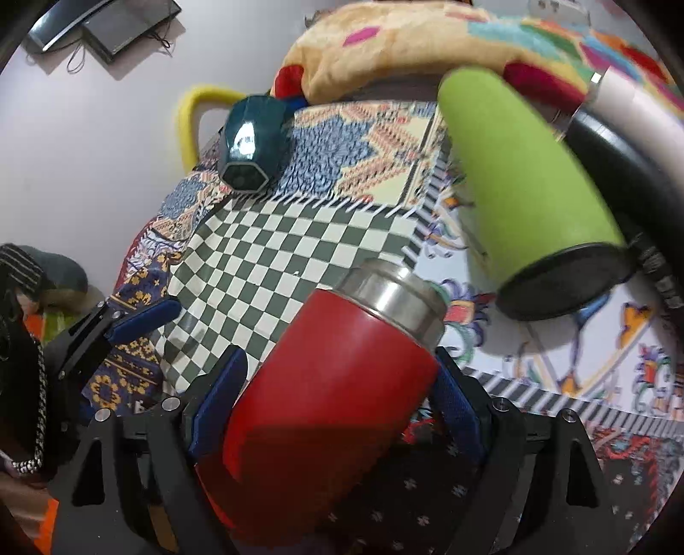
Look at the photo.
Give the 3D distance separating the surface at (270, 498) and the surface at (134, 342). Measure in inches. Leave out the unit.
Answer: 9.3
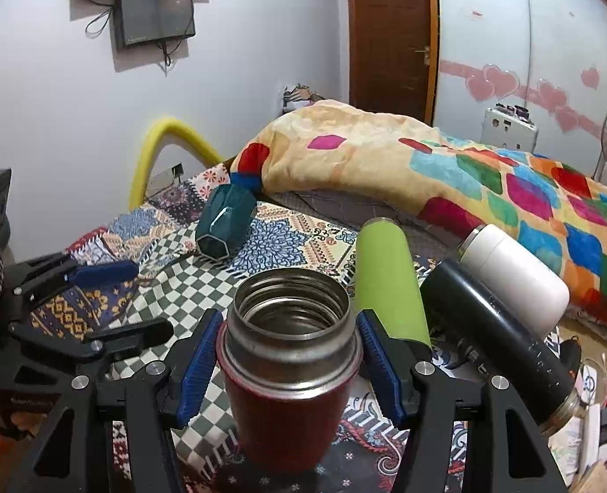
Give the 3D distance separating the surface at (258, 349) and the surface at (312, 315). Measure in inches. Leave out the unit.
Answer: 1.5
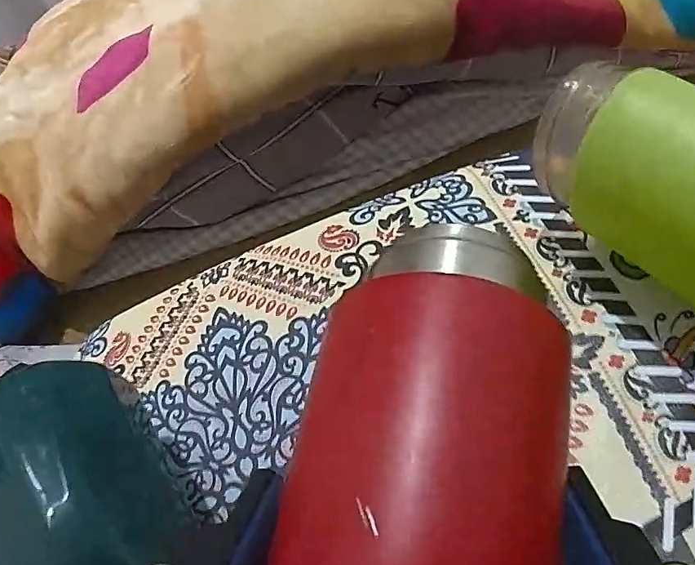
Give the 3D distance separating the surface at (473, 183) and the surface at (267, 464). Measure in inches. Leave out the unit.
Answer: 5.2
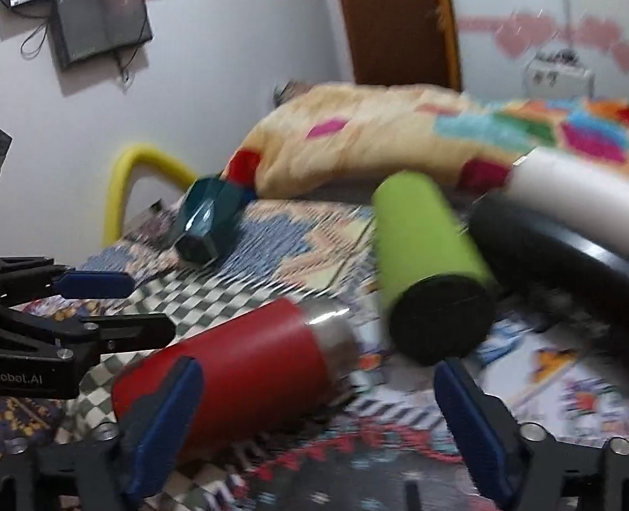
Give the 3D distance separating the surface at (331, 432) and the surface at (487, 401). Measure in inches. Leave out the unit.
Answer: 4.1
